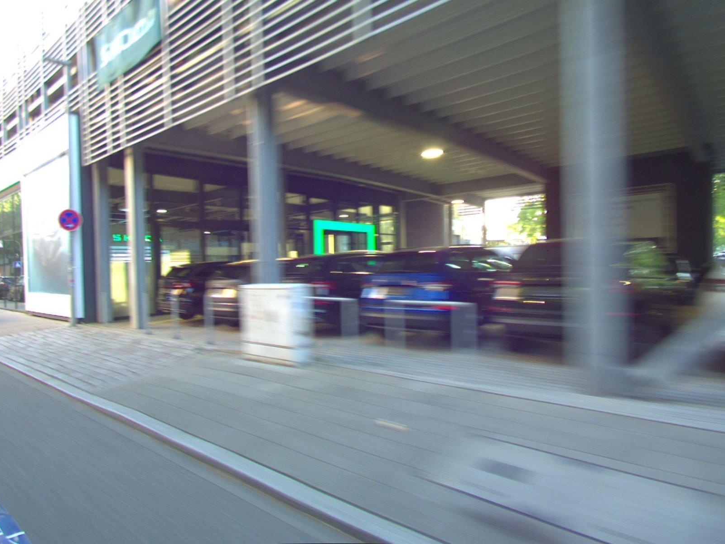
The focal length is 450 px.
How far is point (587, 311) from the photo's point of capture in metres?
4.59

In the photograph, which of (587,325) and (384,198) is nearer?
(587,325)

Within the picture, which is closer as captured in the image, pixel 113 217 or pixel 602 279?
pixel 602 279

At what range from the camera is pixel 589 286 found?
15.0ft

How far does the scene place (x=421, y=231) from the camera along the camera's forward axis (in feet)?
88.6

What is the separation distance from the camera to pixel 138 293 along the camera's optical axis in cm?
1113

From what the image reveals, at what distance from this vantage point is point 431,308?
682 cm

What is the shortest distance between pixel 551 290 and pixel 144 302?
9.64 metres

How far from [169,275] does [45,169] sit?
612cm

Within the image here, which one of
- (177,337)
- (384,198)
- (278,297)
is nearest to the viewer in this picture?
(278,297)

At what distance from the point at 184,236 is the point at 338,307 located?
135 feet

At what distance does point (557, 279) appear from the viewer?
5.66m

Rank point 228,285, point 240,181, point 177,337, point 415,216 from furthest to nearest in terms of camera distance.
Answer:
point 415,216 → point 240,181 → point 228,285 → point 177,337

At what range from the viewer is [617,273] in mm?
4446

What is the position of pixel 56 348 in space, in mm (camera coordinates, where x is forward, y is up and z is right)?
(8787, -1505, -6176)

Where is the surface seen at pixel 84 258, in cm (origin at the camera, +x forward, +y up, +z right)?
(1248, 39, -794)

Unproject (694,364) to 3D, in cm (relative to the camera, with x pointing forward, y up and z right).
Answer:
(570, -108, 400)

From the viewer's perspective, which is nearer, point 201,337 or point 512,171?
point 201,337

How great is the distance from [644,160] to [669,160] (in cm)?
78

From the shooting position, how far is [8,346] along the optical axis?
9.34m

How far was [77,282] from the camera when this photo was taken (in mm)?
12367

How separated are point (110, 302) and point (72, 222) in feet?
7.79

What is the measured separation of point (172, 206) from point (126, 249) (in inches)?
592
